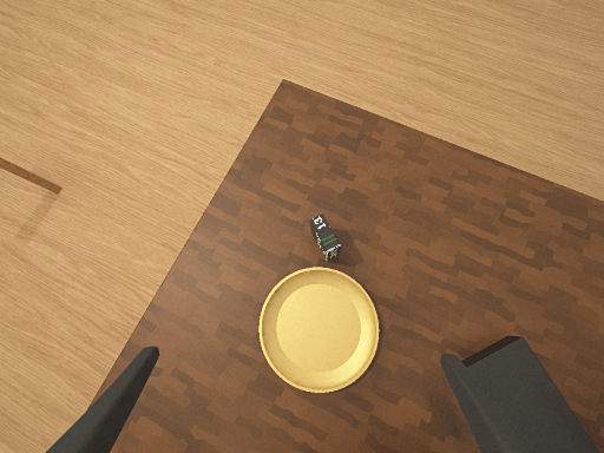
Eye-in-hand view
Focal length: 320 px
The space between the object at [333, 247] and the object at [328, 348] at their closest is 1.0 cm.
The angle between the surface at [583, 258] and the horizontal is 0°.
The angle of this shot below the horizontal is 74°.
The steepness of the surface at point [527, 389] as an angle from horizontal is 0°.
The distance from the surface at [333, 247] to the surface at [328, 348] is 12.3 cm.
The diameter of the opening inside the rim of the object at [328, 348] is 13.2 cm.
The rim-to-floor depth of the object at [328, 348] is 1.1 cm.
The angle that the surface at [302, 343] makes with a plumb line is 90°.
